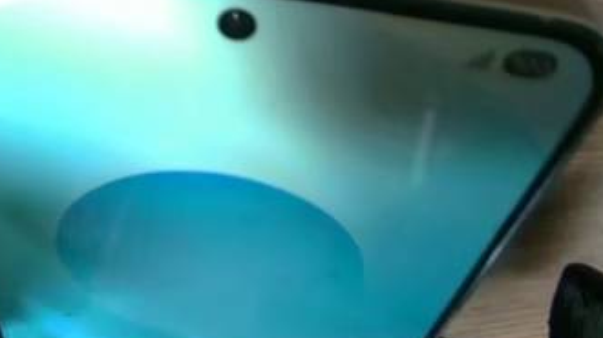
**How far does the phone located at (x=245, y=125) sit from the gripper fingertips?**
0.042 meters

